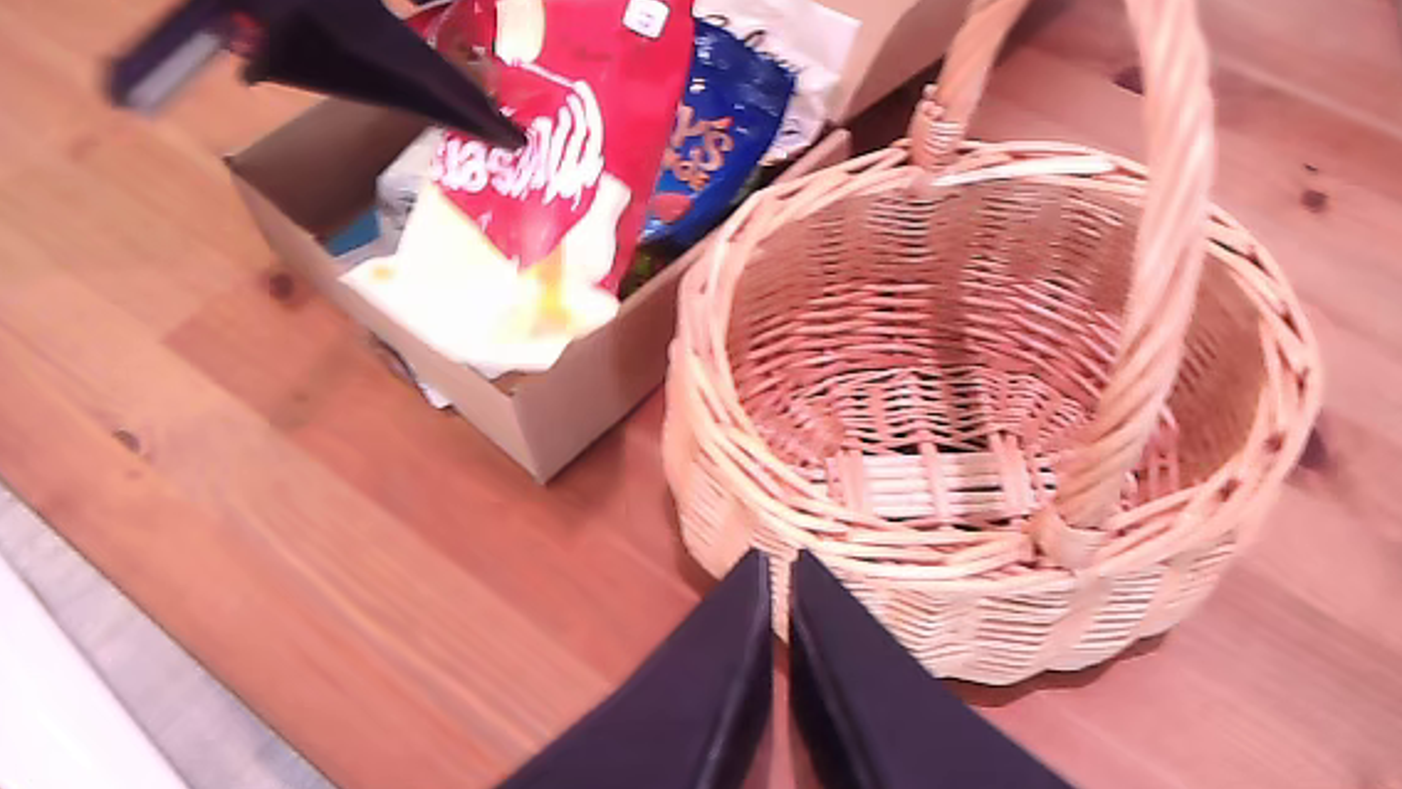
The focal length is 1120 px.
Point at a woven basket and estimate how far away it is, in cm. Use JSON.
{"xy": [1010, 379], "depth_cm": 48.5}
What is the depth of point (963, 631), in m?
0.357
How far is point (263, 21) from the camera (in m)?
0.318
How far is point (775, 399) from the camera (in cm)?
47.1
